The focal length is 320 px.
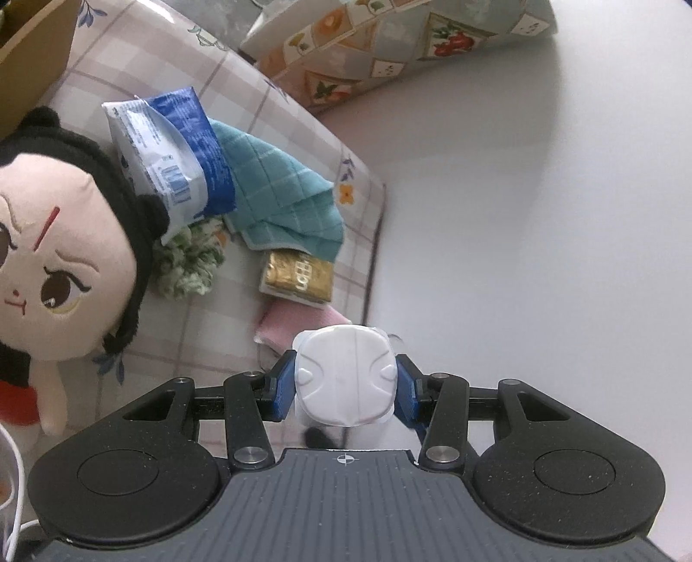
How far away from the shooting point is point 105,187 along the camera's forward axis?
5.57 inches

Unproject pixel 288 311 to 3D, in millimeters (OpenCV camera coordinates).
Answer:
(-60, 27, 329)

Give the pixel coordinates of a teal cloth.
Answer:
[285, 199]

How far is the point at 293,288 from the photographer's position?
12.27 inches

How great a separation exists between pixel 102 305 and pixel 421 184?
460 millimetres

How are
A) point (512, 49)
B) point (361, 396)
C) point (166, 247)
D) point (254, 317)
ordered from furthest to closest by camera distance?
point (512, 49)
point (254, 317)
point (166, 247)
point (361, 396)

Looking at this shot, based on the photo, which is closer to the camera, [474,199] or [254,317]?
[254,317]

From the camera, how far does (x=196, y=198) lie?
0.737ft

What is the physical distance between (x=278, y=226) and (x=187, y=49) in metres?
0.229

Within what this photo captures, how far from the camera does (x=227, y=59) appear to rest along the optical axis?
0.285 metres

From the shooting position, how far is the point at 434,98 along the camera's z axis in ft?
1.689

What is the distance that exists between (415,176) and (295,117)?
224 mm

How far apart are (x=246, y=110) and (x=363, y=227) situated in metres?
0.235

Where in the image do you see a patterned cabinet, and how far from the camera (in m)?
[389,39], 0.434 m

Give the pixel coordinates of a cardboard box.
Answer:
[30,65]

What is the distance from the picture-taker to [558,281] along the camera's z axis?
0.322 meters

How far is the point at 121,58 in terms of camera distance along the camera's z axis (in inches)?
7.67

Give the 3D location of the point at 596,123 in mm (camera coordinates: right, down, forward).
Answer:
(354, -229, 313)

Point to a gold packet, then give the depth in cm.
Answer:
[299,276], 31.7 cm

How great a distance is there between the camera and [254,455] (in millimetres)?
58

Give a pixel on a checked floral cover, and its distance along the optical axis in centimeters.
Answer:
[207,337], 28.4 centimeters

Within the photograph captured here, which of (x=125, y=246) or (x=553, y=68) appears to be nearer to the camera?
(x=125, y=246)

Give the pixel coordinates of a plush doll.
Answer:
(56,268)
